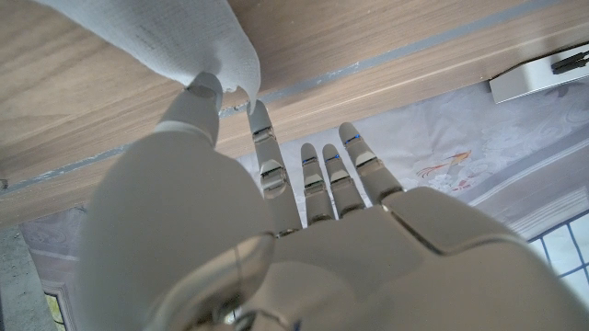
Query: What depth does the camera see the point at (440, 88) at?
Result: about 35.7 cm
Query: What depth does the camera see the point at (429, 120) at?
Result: about 42.3 cm
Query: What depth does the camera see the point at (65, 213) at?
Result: about 56.7 cm
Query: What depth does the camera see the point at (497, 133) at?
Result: about 40.4 cm
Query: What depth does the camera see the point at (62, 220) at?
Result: about 56.9 cm
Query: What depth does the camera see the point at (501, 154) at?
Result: about 40.3 cm
